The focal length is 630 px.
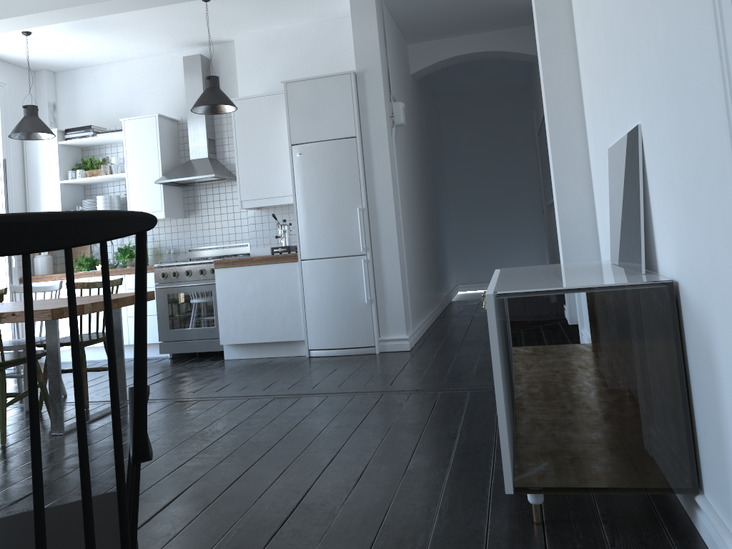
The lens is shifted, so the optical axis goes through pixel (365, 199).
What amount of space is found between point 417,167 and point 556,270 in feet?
17.7

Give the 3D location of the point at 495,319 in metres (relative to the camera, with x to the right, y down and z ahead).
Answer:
(0.41, 0.38, 1.98)

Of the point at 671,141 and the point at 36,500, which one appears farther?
the point at 671,141

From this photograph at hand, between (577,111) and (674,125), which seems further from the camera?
(577,111)

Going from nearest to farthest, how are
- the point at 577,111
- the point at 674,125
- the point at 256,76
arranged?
the point at 674,125, the point at 577,111, the point at 256,76

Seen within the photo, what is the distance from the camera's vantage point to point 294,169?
213 inches

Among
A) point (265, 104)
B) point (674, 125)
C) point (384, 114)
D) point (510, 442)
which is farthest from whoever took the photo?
point (510, 442)

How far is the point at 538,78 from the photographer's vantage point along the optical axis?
7.10 meters

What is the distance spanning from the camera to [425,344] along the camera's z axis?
542cm

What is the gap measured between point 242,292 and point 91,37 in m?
2.88

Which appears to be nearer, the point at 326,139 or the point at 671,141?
the point at 671,141

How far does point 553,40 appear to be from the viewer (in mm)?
3596

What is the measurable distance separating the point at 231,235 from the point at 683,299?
514 cm

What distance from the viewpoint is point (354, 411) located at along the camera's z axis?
348 cm

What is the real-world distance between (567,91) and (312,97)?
2448mm

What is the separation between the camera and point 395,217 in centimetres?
527

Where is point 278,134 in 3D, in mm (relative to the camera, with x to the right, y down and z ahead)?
(-806, -602, 5792)

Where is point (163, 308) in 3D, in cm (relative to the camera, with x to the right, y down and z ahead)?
(-188, 101, 584)

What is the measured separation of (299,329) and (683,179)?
13.4ft

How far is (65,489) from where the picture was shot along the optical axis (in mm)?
2661

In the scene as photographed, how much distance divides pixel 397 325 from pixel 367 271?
0.51 metres

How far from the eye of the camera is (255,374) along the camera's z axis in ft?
15.7

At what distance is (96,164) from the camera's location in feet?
22.0
